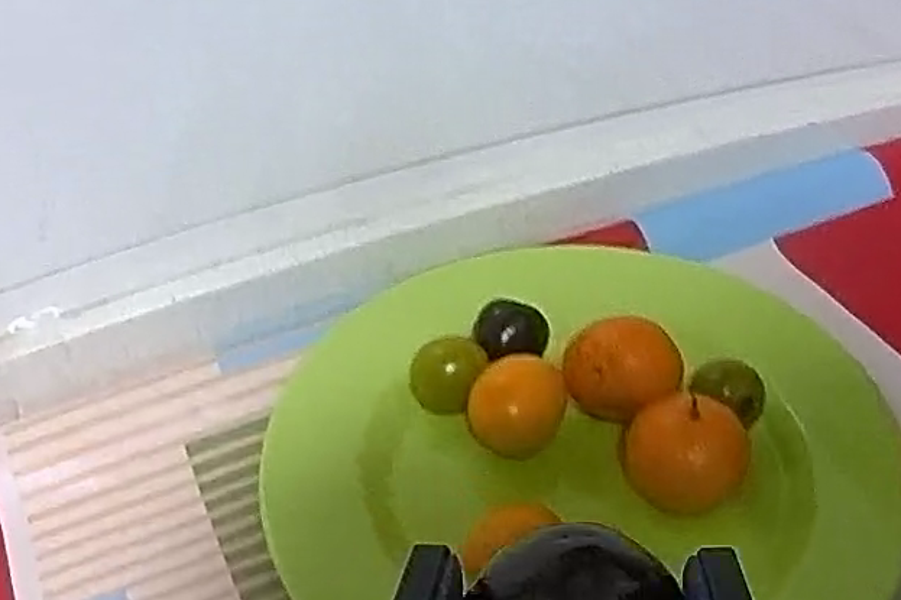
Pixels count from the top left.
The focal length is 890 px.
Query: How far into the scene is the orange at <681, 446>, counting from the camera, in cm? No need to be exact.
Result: Approx. 28 cm
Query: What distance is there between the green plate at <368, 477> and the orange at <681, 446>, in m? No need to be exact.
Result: Approx. 0.10 m
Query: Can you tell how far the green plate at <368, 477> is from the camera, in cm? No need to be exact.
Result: Approx. 29 cm
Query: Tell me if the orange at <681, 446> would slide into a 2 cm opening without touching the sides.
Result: No
